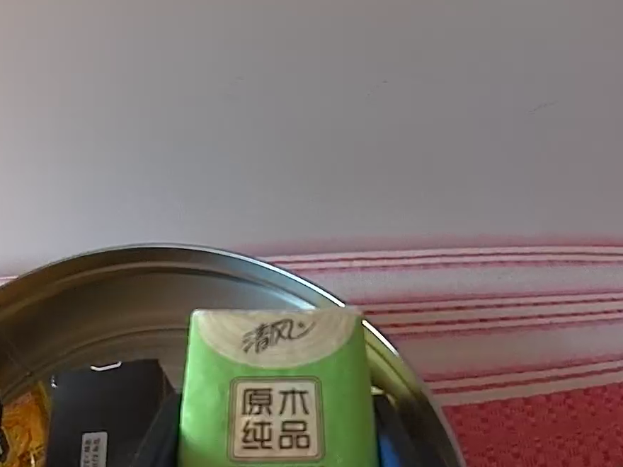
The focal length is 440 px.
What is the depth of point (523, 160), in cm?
23.6
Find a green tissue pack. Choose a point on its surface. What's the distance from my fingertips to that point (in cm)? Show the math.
Where the fingertips would meet: at (278, 415), depth ≈ 12.9 cm
Green tissue pack: at (276, 462), depth ≈ 8.5 cm
Ahead = object depth - fingertip depth = 8.5 - 12.9 = -4.4 cm
Right of the fingertips ≈ -0.1 cm
Down from the fingertips ≈ -0.2 cm
Total distance = √(ahead² + right² + down²) = √((-4.4)² + (-0.1)² + (-0.2)²) = 4.4 cm
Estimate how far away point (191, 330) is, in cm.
11.0
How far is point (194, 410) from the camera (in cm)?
9.5
